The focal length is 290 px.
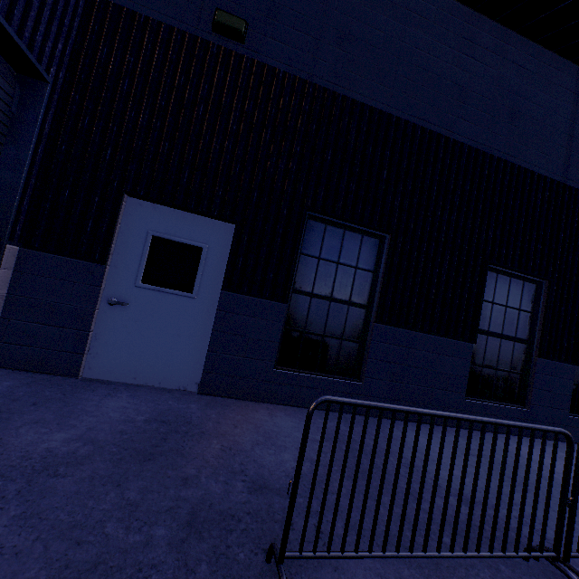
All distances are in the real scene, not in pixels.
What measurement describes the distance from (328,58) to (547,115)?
4.59m

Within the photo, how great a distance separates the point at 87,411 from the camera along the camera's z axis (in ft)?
9.66

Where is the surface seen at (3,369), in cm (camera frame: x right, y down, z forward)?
(-350, 98, 354)

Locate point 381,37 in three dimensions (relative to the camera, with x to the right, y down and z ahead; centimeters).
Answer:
(154, -424, 487)

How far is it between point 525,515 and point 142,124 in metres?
6.21

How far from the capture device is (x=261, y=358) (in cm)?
429

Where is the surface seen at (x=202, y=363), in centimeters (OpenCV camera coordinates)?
(-126, 106, 418)

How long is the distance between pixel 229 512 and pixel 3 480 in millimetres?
1441

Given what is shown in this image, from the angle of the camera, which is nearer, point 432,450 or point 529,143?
point 432,450

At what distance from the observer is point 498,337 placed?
5500mm

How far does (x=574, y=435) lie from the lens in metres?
5.70

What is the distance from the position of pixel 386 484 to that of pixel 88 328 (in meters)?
3.92

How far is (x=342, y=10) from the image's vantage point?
185 inches

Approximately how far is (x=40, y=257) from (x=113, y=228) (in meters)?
0.94

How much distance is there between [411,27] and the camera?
501 centimetres

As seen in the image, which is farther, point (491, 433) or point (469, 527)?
point (491, 433)

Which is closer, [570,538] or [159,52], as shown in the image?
[570,538]

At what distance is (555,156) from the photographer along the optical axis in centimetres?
573

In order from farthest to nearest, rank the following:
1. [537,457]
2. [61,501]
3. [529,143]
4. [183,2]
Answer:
[529,143]
[537,457]
[183,2]
[61,501]

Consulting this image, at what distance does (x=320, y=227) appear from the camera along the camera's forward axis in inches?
185

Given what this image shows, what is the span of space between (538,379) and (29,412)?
7.72 metres

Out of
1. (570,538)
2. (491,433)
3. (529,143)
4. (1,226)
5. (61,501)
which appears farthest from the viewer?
(529,143)

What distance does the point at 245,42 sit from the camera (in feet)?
14.2
